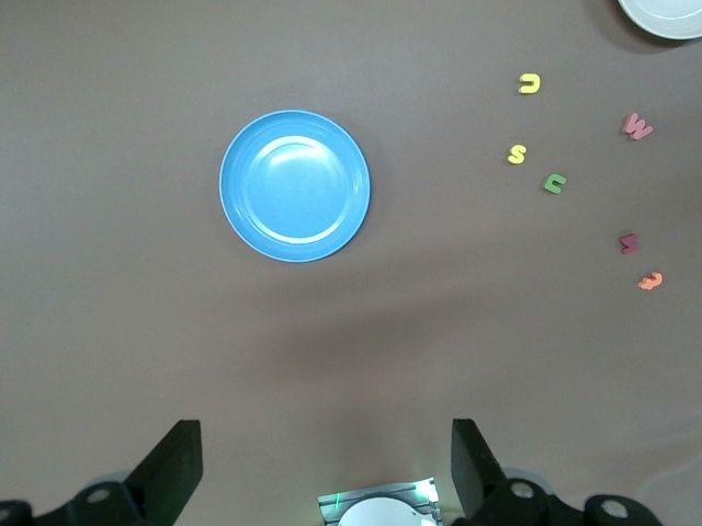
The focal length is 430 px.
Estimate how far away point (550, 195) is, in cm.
58.3
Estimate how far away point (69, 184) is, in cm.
57.6
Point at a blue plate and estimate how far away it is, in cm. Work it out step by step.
Position in the image: (293, 174)
Edge pixels: (295, 111), (295, 261)
Size in the image = 261 - 111 = 150 px
Real size ≈ 19.5 cm
Depth = focal length × real size / size in the image = 430 × 19.5 / 150 = 55.9 cm
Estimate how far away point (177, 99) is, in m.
0.551
